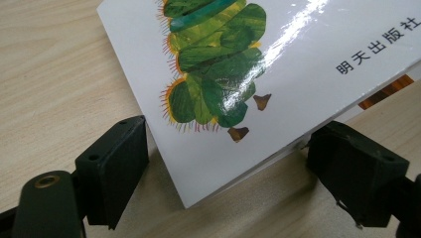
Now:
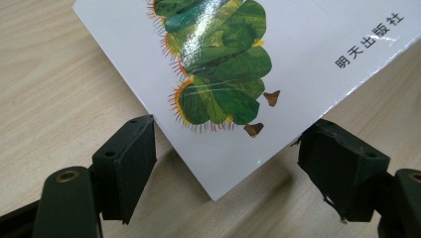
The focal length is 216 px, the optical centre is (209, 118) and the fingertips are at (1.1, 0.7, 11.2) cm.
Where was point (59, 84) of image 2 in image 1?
[68, 65]
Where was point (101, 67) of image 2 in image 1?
[111, 53]
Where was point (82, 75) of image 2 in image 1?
[92, 59]
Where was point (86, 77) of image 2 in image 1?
[95, 61]
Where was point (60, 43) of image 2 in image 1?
[78, 25]
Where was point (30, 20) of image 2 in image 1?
[57, 1]
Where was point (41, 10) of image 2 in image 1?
out of view
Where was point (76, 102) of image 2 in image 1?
[81, 84]
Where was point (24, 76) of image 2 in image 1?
[40, 53]
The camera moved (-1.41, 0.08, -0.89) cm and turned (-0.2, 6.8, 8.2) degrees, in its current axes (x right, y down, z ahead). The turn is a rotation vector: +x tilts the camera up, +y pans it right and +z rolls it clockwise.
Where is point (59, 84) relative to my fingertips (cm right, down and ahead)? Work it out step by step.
In image 1: (68, 65)
Lens distortion: small
With the camera's turn undone = (68, 65) rotated by (0.2, -6.8, -8.2) degrees = (21, 84)
Shift in x = 21 - 59 = -38 px
Pixels from centre = 21 - 209 = -188 px
Depth = (focal length × move right - pixels from centre × move ahead) / shift = (216 × (-1.41) - (-188) × (-0.89)) / (-38) = (-304.56 - 167.32) / (-38) = -471.88 / (-38) = 12.4 cm
Right of the camera = (x - centre x) × depth / focal length = (59 - 209) × 12.4 / 216 = -8.6 cm
Down from the camera = (y - centre y) × depth / focal length = (84 - 118) × 12.4 / 216 = -2.0 cm
Offset = (right, down, depth) - fingertips = (-8.6, -2.0, 12.4) - (1.1, 0.7, 11.2) = (-9.7, -2.7, 1.2) cm
Between the fingers? no
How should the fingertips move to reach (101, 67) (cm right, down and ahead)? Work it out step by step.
In image 1: (111, 53)
Lens distortion: small
With the camera's turn undone = (111, 53) rotated by (0.2, -6.8, -8.2) degrees = (69, 65)
Shift in x = 69 - 101 = -32 px
Pixels from centre = 69 - 209 = -140 px
Depth = (focal length × move right - pixels from centre × move ahead) / shift = (216 × (-1.41) - (-140) × (-0.89)) / (-32) = (-304.56 - 124.6) / (-32) = -429.16 / (-32) = 13.4 cm
Right of the camera = (x - centre x) × depth / focal length = (101 - 209) × 13.4 / 216 = -6.7 cm
Down from the camera = (y - centre y) × depth / focal length = (67 - 118) × 13.4 / 216 = -3.2 cm
Offset = (right, down, depth) - fingertips = (-6.7, -3.2, 13.4) - (1.1, 0.7, 11.2) = (-7.8, -3.9, 2.2) cm
Between the fingers? no
